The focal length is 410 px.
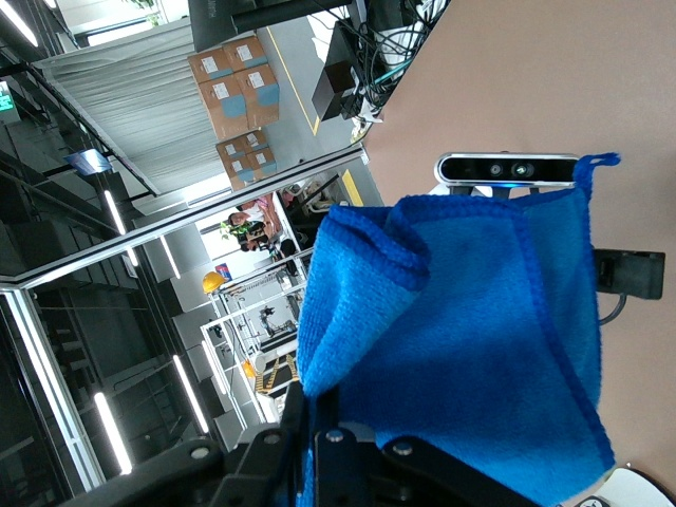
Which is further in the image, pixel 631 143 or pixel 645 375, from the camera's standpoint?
pixel 645 375

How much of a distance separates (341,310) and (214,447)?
0.184 feet

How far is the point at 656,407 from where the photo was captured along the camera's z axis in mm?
591

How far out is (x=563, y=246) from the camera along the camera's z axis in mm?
184

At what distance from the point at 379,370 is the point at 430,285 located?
0.123 ft

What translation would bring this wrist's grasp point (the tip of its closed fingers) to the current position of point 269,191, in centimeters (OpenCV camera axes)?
(-18.0, -23.1, 94.0)

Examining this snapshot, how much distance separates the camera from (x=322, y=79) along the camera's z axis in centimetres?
103.5

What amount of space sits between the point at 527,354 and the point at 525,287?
0.026m

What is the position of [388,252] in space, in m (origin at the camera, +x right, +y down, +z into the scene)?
(0.016, -0.001, 0.134)

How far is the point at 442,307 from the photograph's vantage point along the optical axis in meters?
0.158

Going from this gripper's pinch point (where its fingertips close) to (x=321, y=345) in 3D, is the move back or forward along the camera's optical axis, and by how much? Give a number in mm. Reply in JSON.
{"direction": "back", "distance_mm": 22}

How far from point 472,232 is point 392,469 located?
0.305 ft

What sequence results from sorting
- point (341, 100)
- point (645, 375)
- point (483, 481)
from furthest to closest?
point (341, 100) > point (645, 375) > point (483, 481)

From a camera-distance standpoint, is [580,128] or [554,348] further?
[580,128]

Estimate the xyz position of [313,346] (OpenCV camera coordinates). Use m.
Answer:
(-0.010, 0.033, 0.146)

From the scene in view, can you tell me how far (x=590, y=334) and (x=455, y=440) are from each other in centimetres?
8.2

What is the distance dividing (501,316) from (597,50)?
49.2 centimetres

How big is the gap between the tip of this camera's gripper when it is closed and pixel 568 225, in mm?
139

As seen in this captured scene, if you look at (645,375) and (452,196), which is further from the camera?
(645,375)

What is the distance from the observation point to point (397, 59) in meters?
0.854

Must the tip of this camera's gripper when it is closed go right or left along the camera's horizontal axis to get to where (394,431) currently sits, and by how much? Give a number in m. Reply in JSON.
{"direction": "right", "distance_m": 0.031}

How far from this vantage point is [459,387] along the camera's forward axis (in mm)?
155

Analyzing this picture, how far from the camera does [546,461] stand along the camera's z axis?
14.8 centimetres

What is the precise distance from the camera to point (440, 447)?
149 millimetres

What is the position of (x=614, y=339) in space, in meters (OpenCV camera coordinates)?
(0.416, 0.128, 0.615)

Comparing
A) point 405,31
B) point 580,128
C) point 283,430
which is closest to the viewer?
point 283,430

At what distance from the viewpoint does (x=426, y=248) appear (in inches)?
5.52
